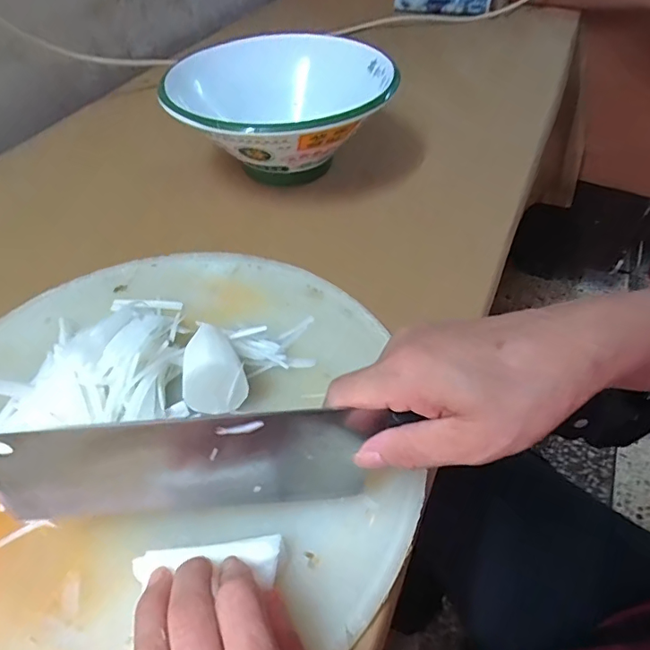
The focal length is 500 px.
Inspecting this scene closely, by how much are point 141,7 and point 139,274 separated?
665 mm

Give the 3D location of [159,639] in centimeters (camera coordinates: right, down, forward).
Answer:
(-6.9, 13.1, 20.9)

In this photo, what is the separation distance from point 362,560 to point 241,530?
70 millimetres

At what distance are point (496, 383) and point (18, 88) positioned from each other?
2.580 ft

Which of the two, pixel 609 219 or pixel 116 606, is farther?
pixel 609 219

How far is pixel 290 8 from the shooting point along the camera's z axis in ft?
3.785

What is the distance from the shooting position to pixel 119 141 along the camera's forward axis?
54.1cm

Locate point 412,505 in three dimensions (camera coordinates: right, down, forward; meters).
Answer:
(0.050, 0.103, 0.284)

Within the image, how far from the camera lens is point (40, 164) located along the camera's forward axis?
537 mm

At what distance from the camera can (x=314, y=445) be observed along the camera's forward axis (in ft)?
0.966

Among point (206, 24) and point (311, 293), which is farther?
point (206, 24)

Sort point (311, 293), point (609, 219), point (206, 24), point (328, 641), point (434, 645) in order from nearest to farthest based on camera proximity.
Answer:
point (328, 641)
point (311, 293)
point (434, 645)
point (206, 24)
point (609, 219)

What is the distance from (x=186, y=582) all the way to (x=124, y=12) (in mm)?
904

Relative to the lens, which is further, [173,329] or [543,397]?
[173,329]

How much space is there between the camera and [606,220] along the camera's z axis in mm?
1232

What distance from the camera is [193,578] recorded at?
0.221m

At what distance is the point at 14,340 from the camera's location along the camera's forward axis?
1.276ft

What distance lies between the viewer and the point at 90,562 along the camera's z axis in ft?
0.893

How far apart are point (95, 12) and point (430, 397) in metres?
0.876

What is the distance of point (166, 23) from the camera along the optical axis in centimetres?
91.8

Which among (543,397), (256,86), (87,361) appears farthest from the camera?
(256,86)

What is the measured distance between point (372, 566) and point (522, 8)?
102.4 centimetres

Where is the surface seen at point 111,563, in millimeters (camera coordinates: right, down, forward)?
(-116, 129, 271)
